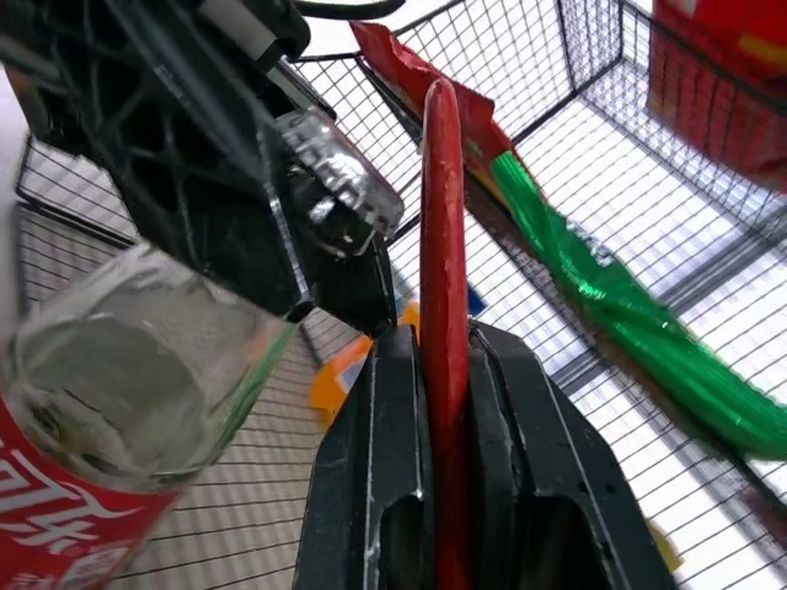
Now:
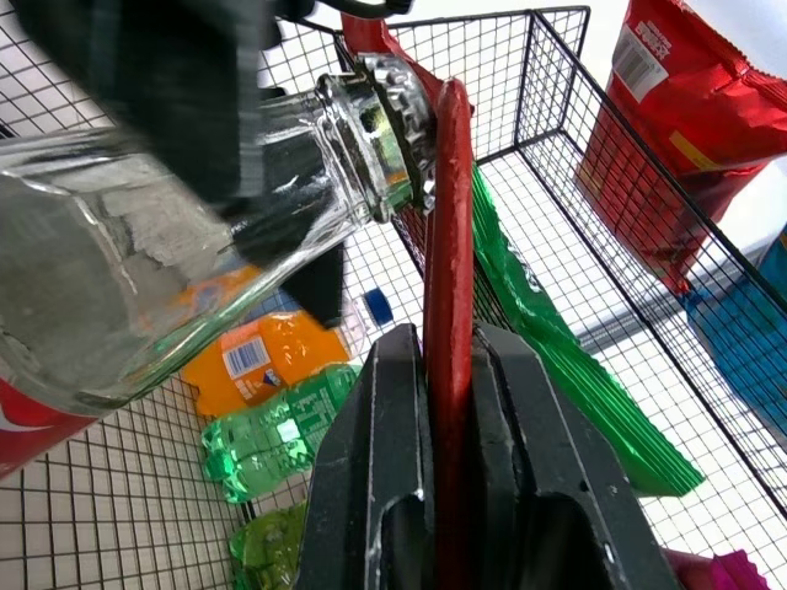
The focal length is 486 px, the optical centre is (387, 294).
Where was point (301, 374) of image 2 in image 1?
hidden
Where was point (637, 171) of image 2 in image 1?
[710, 88]
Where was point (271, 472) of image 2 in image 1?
hidden
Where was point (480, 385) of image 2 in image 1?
on the gripper
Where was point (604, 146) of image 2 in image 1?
[667, 70]
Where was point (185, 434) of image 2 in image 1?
hidden
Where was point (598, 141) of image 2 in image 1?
[658, 66]
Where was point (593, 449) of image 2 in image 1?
on the gripper
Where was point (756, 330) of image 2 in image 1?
out of view
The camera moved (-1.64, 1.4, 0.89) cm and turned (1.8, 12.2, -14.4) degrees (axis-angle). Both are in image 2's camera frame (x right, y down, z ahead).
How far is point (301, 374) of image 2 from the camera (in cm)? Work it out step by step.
Match in image 1: hidden, so can't triangulate
Depth by eye ~ 39.5 cm
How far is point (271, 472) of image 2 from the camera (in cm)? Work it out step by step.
Match in image 1: hidden, so can't triangulate
Depth by eye ~ 34.8 cm
